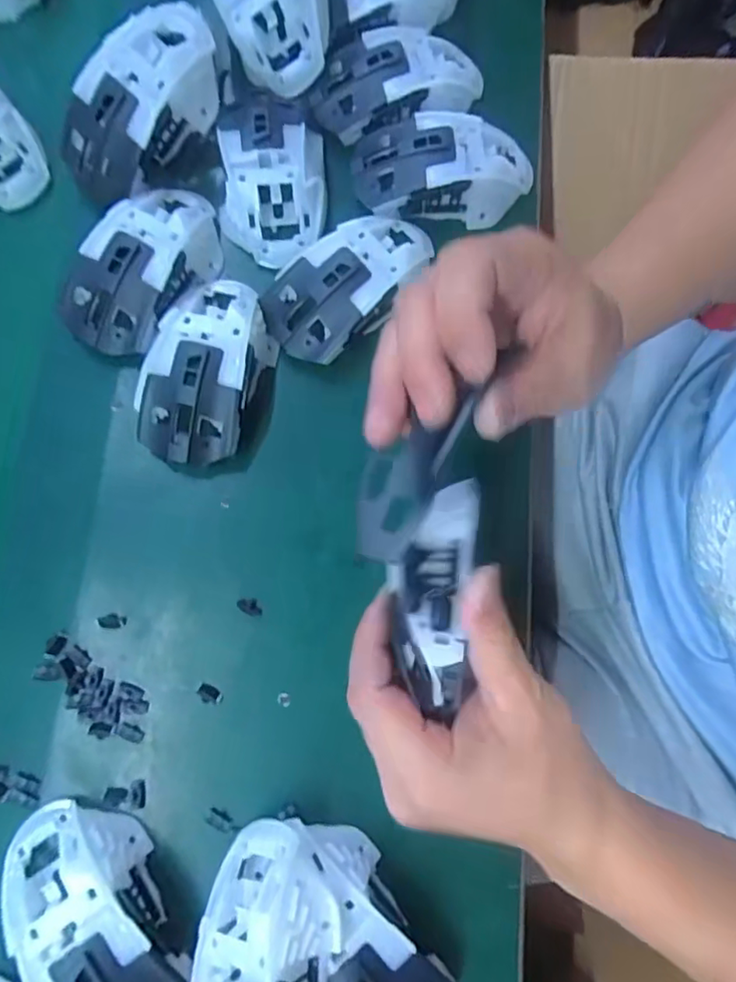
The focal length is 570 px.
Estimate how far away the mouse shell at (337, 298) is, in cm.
34.3
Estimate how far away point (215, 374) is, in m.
0.312
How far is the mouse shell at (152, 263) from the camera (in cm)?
34.0
